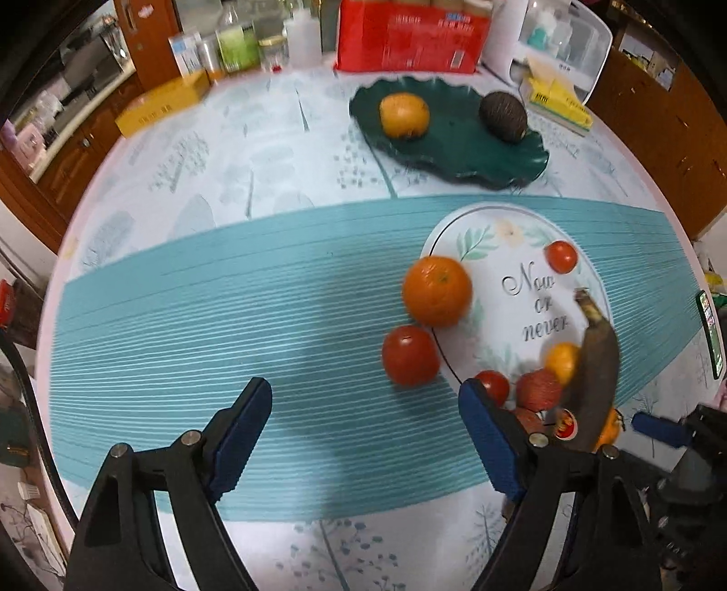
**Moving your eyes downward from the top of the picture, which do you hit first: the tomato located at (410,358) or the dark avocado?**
the dark avocado

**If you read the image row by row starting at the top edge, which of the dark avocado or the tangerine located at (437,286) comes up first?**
the dark avocado

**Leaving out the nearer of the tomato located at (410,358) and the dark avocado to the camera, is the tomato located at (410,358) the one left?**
no

